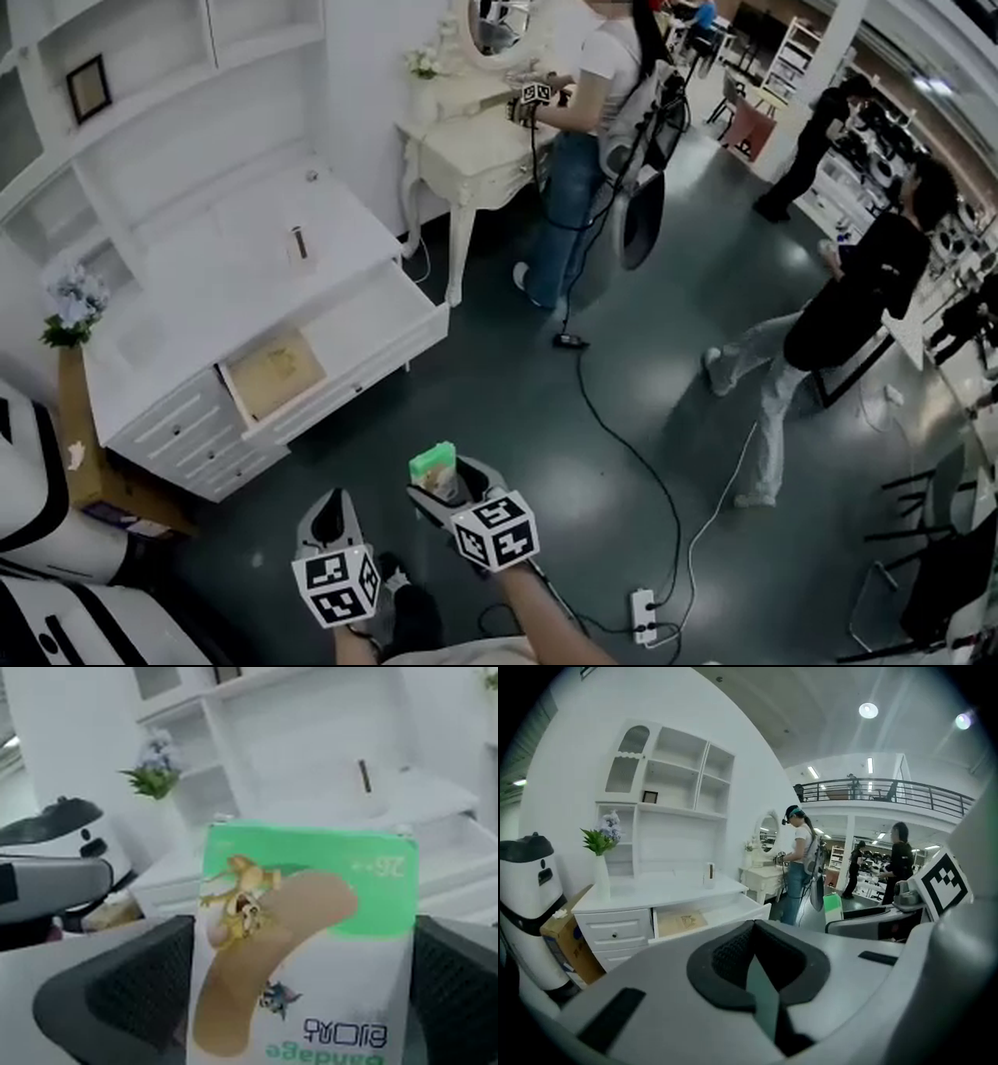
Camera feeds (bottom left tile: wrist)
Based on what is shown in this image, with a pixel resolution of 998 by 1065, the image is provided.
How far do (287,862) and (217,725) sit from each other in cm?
105.6

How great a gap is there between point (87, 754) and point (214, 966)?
167.9cm

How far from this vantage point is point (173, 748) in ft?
2.49

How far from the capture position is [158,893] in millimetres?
876

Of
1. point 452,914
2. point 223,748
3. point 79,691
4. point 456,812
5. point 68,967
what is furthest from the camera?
point 79,691

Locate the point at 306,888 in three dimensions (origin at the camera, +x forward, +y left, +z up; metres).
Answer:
(0.089, -0.017, -0.007)

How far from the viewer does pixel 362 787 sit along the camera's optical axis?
0.67m

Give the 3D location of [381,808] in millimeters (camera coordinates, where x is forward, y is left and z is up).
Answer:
(689, -340, 137)

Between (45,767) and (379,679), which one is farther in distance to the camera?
(45,767)

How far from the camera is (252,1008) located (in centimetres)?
9.5

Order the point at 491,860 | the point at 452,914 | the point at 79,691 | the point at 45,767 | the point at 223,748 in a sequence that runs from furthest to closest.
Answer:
the point at 45,767 → the point at 79,691 → the point at 223,748 → the point at 452,914 → the point at 491,860

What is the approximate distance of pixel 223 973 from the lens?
0.10 m

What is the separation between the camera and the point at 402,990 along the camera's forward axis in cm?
8.5

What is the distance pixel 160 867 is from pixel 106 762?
0.82m

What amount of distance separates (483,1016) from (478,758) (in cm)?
143.9

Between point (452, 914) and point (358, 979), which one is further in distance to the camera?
point (452, 914)

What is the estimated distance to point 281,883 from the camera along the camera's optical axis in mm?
92

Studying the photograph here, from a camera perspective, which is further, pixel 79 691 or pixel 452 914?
pixel 79 691

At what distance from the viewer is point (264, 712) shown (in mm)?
1112

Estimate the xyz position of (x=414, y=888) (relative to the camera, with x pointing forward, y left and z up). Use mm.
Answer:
(81, -49, -9)

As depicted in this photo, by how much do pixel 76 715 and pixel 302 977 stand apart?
1754 millimetres

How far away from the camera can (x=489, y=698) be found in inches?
32.66
